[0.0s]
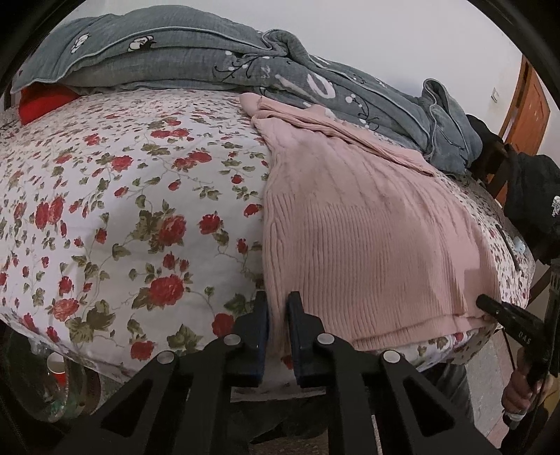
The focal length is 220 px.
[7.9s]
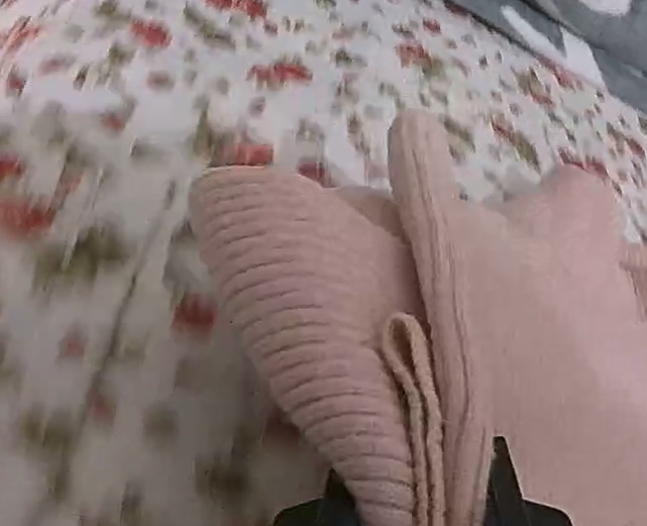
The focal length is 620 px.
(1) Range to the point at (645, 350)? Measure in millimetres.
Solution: 229 mm
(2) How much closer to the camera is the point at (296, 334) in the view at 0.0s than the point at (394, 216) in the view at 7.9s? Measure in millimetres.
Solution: 65 mm
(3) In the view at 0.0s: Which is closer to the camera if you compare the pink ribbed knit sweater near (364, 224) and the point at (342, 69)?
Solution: The pink ribbed knit sweater near (364, 224)
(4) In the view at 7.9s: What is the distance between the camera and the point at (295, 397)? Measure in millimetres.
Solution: 112 mm
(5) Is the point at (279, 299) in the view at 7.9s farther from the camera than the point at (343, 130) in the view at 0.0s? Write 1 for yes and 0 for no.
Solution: 0
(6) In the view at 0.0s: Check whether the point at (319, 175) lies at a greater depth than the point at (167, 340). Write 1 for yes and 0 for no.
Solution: 1
